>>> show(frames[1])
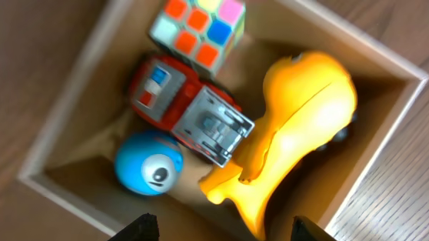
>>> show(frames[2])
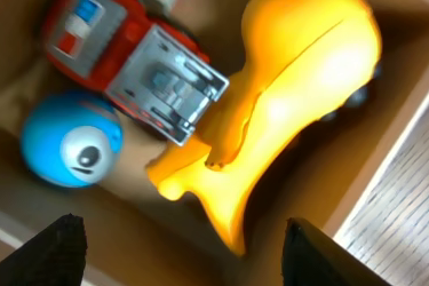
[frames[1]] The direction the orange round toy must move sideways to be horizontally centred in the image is left.
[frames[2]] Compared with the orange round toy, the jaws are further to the left in the image.
